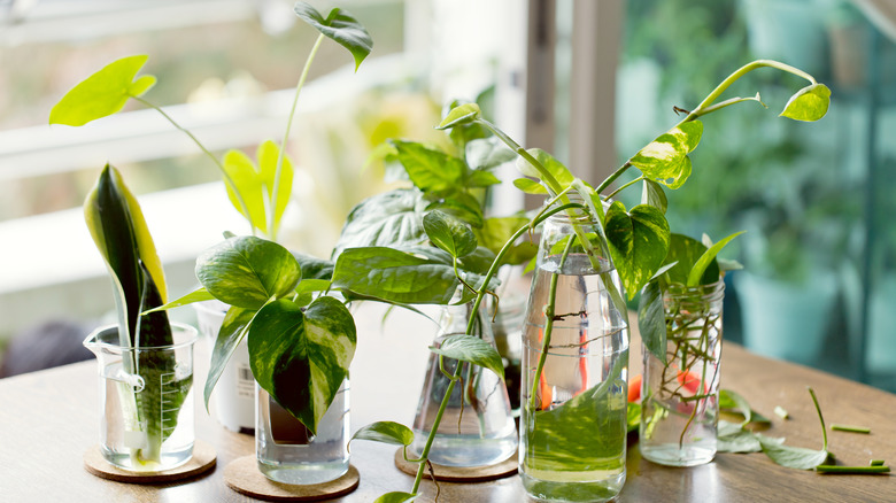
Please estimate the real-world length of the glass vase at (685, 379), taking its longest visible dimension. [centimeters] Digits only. 13.4
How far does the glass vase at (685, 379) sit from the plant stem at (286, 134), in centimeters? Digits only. 35.0
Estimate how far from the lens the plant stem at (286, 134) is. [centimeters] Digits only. 110.0
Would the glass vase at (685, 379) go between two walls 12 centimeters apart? Yep
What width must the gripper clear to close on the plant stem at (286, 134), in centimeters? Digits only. 0.4
